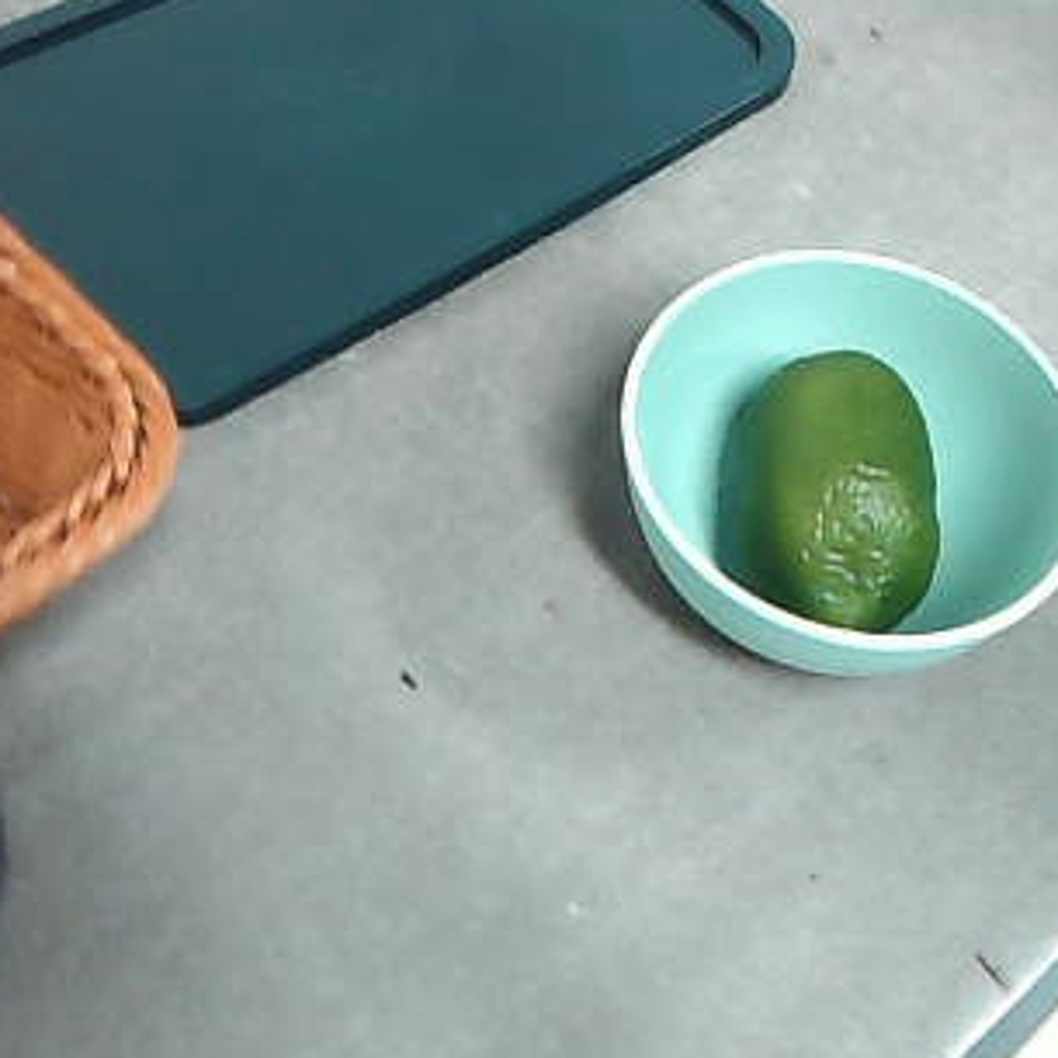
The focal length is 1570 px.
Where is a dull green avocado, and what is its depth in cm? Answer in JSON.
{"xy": [830, 532], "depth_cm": 39.9}
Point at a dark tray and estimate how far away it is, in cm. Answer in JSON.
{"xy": [300, 126], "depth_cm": 50.7}
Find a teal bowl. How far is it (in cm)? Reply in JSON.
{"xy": [1018, 480], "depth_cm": 42.4}
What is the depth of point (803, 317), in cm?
44.4
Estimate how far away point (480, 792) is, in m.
0.391
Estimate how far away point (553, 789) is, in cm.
39.4
